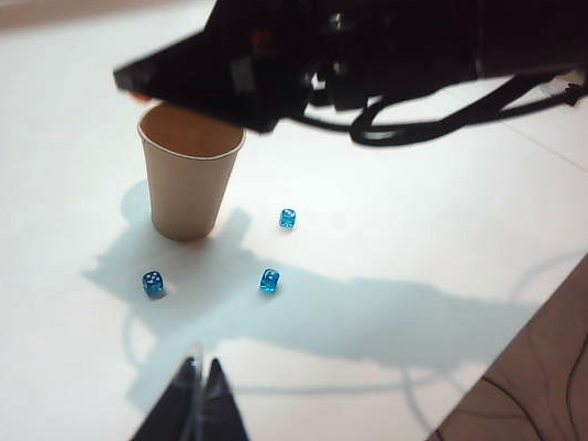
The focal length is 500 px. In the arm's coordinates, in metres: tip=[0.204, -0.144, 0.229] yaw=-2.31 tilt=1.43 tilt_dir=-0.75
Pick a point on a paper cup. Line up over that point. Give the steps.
Paper cup: pixel (187, 196)
Spot straight below the gripper: below the image
Offset right in the image ≈ -0.024 m
Offset up in the image ≈ 0.222 m
Image right, in the arm's axes = (cos(yaw), sin(yaw)) = (cos(-2.31), sin(-2.31)) = (-0.674, -0.739)
Image up, in the arm's axes = (-sin(yaw), cos(yaw)) = (0.739, -0.674)
Move = offset right * image right + offset up * image up = -0.024 * (-0.674, -0.739) + 0.222 * (0.739, -0.674) = (0.180, -0.132) m
New position = tip + move = (0.204, -0.144) + (0.180, -0.132) = (0.384, -0.276) m
Length of the move = sqrt(0.180^2 + (-0.132)^2) = 0.223 m
Lined up before moving (within 0.02 m)? 0.223 >= 0.02, so no
